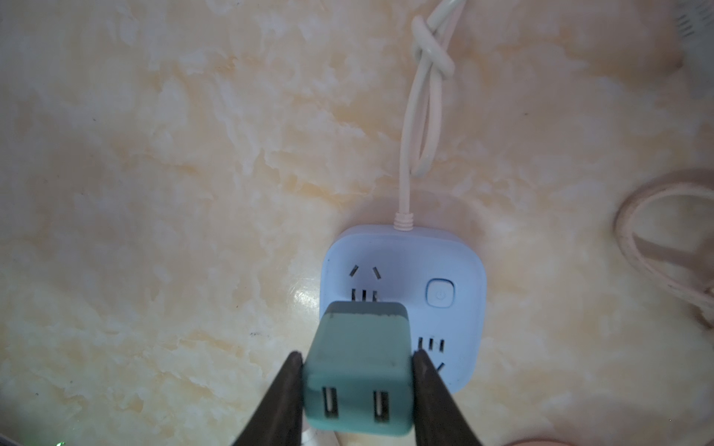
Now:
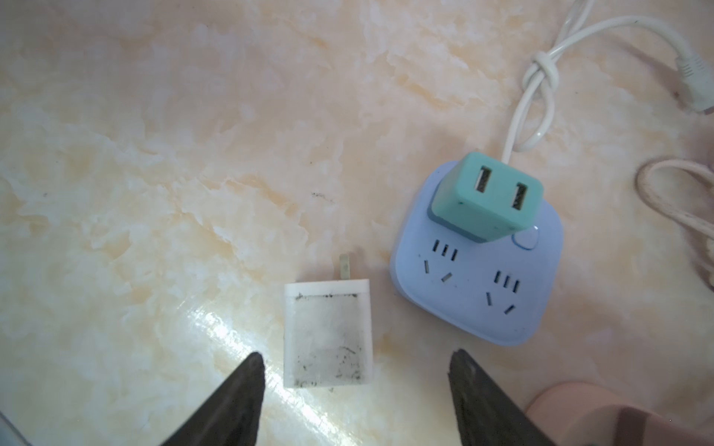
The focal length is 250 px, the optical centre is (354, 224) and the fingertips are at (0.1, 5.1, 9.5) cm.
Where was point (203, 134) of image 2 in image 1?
[141, 306]
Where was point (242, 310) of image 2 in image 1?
[237, 429]
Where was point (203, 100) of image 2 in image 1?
[123, 274]
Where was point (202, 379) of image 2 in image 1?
out of view
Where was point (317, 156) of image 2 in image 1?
[239, 298]
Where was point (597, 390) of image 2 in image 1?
out of view
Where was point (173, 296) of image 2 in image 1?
[190, 429]
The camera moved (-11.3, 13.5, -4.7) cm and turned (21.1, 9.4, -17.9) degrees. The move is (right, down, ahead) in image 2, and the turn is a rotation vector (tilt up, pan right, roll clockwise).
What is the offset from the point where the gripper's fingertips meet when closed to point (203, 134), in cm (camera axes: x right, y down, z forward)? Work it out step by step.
Match in image 1: (141, 306)
Lens distortion: small
Without the rotation = (141, 306) rotated by (-21.1, -9.4, 17.9) degrees = (-34, 343)
Parallax in x = -34 - 203 = -237 px
Pixels from centre = -34 - 354 = -388 px
Depth = (focal length · move right - pixels from centre · move ahead) / parallax = (250 · (-11.3) - (-388) · (-4.7)) / (-237) = (-2825 - 1823.6) / (-237) = -4648.6 / (-237) = 19.6 cm
Right of the camera ≈ -11.9 cm
Down from the camera ≈ -6.6 cm
Offset = (right, down, depth) - fingertips = (-11.9, -6.6, 19.6) - (0.1, 5.1, 9.5) = (-12.0, -11.7, 10.1) cm
If I closed now, would that point be between the fingertips? no
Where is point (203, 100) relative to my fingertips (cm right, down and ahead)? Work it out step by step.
Match in image 1: (123, 274)
Lens distortion: small
Without the rotation = (123, 274) rotated by (-21.1, -9.4, 17.9) degrees = (-23, 291)
Parallax in x = -23 - 203 = -226 px
Pixels from centre = -23 - 354 = -377 px
Depth = (focal length · move right - pixels from centre · move ahead) / parallax = (250 · (-11.3) - (-377) · (-4.7)) / (-226) = (-2825 - 1771.9) / (-226) = -4596.9 / (-226) = 20.3 cm
Right of the camera ≈ -12.3 cm
Down from the camera ≈ -9.4 cm
Offset = (right, down, depth) - fingertips = (-12.3, -9.4, 20.3) - (0.1, 5.1, 9.5) = (-12.4, -14.5, 10.8) cm
If I closed now, would that point be between the fingertips? no
